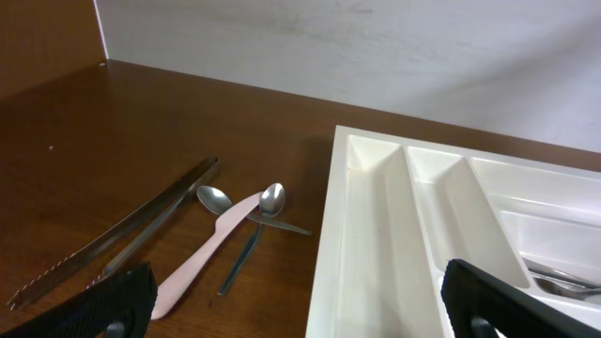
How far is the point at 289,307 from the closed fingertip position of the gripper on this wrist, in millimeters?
178

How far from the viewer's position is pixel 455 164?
40.0 cm

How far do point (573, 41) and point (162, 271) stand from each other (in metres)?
0.661

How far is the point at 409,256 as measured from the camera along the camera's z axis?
0.282m

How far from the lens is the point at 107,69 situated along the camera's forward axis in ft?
1.985

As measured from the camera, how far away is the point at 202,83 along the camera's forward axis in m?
0.605

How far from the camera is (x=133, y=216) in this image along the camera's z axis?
1.006ft

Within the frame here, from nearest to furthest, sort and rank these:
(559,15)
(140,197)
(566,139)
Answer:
(140,197) < (559,15) < (566,139)

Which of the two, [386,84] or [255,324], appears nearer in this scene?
[255,324]

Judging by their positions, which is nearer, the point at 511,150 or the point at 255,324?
the point at 255,324

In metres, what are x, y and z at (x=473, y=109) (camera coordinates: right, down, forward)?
(0.321, -0.113, 0.565)

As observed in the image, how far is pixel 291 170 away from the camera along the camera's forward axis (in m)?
0.408

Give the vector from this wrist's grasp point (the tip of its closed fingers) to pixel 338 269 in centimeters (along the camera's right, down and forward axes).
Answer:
(2.9, 4.2, 13.4)

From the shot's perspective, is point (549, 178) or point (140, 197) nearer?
point (140, 197)

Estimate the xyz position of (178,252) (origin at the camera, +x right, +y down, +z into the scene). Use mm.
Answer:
(-115, 77, 284)

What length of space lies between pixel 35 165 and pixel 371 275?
15.78 inches

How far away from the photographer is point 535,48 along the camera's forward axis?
0.494 meters

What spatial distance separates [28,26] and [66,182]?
1.109ft

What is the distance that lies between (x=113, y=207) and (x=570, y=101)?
71.6cm

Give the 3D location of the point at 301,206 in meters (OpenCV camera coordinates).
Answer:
(0.000, 0.042, 0.354)

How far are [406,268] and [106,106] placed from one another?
0.500 metres

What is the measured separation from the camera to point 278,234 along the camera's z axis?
0.315 meters

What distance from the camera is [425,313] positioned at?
23.0 cm

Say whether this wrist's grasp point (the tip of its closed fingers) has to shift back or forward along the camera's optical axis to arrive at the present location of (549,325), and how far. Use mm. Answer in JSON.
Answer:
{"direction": "back", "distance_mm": 38}

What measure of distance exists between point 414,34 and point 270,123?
0.288 meters

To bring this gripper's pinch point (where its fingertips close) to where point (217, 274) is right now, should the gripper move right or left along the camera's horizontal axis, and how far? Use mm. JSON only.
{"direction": "left", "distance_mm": 74}

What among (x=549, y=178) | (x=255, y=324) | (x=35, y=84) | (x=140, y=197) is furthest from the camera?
(x=35, y=84)
